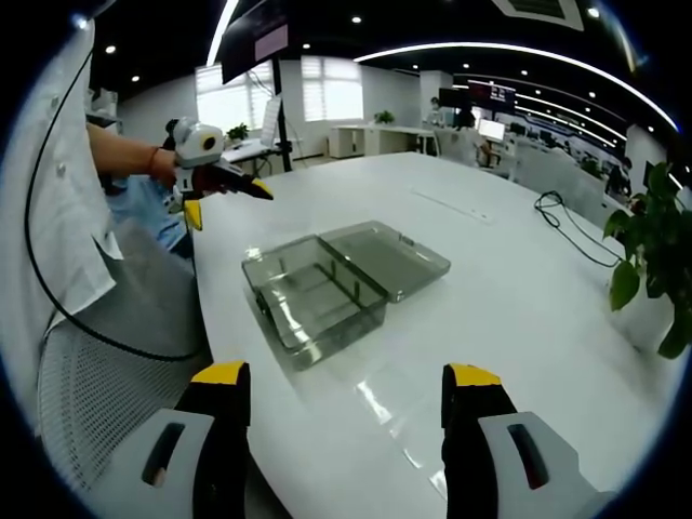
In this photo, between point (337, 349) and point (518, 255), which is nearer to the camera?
point (337, 349)

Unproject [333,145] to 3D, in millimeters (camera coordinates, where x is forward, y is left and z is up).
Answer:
(4548, 295, 2625)

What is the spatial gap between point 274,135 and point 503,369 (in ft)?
3.32

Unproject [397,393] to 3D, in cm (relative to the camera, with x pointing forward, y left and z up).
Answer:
(18.2, -4.6, -11.7)

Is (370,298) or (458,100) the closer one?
(370,298)

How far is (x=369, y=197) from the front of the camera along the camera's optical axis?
1.869 ft

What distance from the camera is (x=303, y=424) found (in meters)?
0.16

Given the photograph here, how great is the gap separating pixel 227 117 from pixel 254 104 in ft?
2.04

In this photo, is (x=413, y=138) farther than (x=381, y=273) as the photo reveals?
Yes

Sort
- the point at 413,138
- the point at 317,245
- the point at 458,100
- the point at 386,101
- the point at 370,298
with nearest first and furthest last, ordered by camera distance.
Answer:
the point at 370,298, the point at 317,245, the point at 458,100, the point at 413,138, the point at 386,101

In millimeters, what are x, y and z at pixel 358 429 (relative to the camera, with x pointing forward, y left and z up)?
(156, -10, -139)

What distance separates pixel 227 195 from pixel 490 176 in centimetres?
108.3

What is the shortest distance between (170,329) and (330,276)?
22.1 centimetres

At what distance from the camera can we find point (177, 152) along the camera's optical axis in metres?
0.25

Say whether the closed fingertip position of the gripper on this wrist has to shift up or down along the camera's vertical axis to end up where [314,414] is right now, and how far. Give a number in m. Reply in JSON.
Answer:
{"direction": "down", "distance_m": 0.069}

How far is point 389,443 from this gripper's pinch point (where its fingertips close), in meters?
0.09

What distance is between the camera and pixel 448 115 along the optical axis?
110.29 inches

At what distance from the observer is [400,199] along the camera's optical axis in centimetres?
55.6

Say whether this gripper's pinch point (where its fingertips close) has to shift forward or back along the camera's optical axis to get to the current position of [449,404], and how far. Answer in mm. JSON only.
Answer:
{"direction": "back", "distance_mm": 54}

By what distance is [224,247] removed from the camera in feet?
1.33

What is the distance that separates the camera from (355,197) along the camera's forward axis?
22.58 inches

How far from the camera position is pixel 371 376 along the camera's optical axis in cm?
19.8

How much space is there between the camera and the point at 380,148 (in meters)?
3.62

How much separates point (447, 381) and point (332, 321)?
0.18 metres

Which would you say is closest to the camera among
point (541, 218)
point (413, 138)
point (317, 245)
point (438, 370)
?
point (438, 370)

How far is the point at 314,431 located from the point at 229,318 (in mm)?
177

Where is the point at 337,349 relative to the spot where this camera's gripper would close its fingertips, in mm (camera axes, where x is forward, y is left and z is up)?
(94, 13, -24)
